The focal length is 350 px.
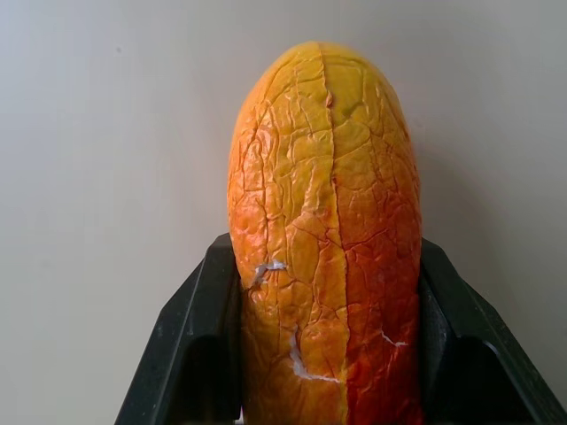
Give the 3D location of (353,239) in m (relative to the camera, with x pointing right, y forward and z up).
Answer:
(0.012, 0.061, -0.005)

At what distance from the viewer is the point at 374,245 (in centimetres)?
6.2

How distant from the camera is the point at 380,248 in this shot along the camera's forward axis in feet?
0.204

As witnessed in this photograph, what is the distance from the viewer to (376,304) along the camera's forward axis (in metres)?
0.061

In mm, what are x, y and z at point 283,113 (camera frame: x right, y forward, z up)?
(0, 69, 20)

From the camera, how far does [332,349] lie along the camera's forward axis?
59 mm

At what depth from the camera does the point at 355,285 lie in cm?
6.0

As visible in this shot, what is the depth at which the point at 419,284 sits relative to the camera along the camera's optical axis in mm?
68

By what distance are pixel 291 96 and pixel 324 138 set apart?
0.012 meters

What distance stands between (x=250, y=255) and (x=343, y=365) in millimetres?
25

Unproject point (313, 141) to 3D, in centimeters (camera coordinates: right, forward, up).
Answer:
(0.6, 6.6, 1.4)

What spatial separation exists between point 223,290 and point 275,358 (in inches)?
0.60

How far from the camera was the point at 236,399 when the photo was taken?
2.57 inches

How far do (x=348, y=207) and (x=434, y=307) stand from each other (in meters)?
0.024

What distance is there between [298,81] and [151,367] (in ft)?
0.193

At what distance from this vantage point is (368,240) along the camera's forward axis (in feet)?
0.202

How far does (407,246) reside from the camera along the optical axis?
0.065 m
